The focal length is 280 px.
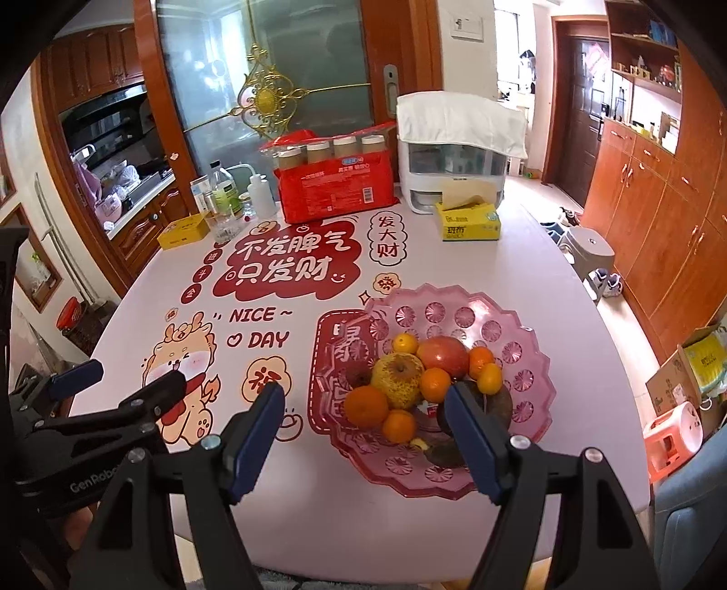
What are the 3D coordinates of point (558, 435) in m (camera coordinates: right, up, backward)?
(0.261, -0.166, -0.280)

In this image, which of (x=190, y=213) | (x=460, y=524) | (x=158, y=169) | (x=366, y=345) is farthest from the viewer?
(x=158, y=169)

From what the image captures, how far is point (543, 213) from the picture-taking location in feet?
6.515

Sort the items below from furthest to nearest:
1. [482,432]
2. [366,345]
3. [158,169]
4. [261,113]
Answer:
[158,169], [261,113], [366,345], [482,432]

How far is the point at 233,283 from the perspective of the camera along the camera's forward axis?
551 millimetres

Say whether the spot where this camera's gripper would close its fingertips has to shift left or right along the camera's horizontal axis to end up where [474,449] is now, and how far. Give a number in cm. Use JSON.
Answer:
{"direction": "right", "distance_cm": 3.9}

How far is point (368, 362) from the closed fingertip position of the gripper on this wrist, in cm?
23.3

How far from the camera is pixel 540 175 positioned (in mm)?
2534

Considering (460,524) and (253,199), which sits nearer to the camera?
(460,524)

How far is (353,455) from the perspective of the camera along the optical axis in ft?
0.802

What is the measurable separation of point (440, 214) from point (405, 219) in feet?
0.367

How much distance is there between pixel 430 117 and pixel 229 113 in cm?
59.2

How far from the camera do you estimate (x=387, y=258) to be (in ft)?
1.801

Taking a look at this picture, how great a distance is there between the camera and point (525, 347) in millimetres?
314

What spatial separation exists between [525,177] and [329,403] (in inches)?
133.90

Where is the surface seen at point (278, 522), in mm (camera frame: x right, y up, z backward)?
(-104, -253, -253)

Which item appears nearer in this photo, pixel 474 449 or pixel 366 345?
pixel 474 449

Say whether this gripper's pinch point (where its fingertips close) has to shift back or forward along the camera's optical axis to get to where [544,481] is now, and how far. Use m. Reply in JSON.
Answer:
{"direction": "back", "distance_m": 0.071}

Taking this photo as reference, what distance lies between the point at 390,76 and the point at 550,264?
61.6 centimetres

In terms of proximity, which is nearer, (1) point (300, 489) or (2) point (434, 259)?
(1) point (300, 489)

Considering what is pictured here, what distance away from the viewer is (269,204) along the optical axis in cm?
72.1

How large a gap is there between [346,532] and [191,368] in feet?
1.186

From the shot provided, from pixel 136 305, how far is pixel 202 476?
2.439 feet

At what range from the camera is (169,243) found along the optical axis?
712 millimetres

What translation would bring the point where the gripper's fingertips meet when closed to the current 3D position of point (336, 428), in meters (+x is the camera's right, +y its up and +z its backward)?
(-0.030, -0.083, -0.139)

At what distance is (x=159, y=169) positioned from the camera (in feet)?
4.850

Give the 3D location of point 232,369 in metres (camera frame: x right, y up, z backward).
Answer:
(-0.213, -0.092, -0.408)
